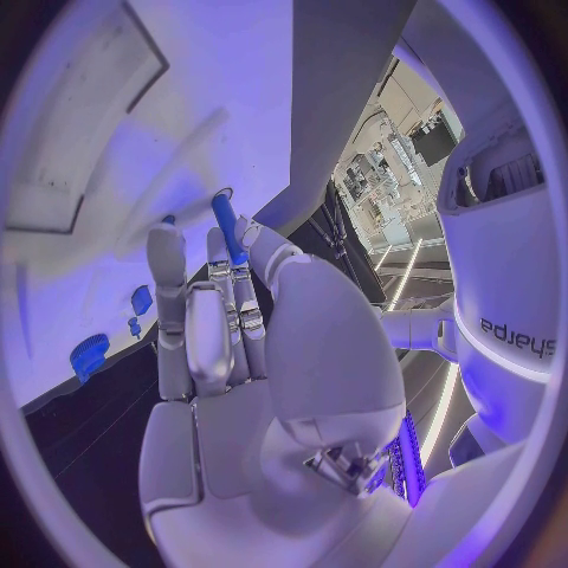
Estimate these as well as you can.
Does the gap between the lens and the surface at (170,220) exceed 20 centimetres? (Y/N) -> N
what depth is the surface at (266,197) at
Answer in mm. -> The distance between the lens and the surface at (266,197) is 214 millimetres.
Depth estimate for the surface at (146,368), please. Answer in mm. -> From the lens, the surface at (146,368) is about 594 millimetres away.
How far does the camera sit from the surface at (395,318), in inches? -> The camera is separated from the surface at (395,318) by 15.2 inches.
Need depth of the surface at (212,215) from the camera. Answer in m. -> The depth of the surface at (212,215) is 0.149 metres.
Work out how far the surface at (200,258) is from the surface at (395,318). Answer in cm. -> A straight line from the surface at (200,258) to the surface at (395,318) would be 49.7 centimetres long.
